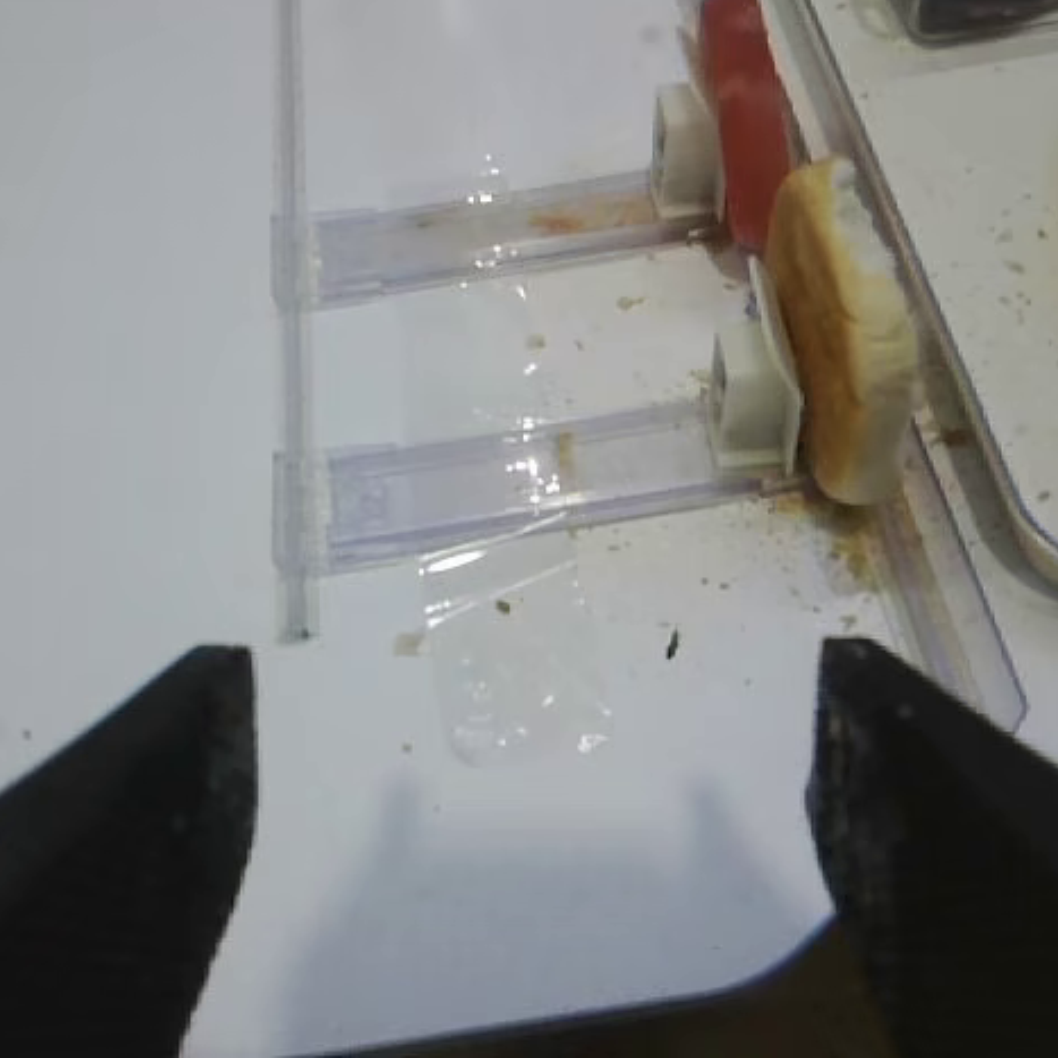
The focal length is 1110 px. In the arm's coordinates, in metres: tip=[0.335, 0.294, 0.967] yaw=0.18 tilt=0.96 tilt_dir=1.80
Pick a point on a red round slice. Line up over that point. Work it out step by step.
Red round slice: at (741, 78)
Going straight down, the gripper lands at: (576, 972)
Error right in the picture ≈ 0.060 m
Error up in the picture ≈ 0.231 m
Picture right, in the arm's axes = (cos(yaw), sin(yaw)) = (cos(0.18), sin(0.18)) = (0.984, 0.179)
Picture up, in the arm's axes = (-sin(yaw), cos(yaw)) = (-0.179, 0.984)
Move = error right * picture right + error up * picture up = 0.060 * (0.984, 0.179) + 0.231 * (-0.179, 0.984) = (0.018, 0.238) m
Target = tip + move = (0.335, 0.294) + (0.018, 0.238) = (0.353, 0.532) m
Distance to move = sqrt(0.018^2 + 0.238^2) = 0.239 m
Already lined up (within 0.02 m)? 0.239 >= 0.02, so no
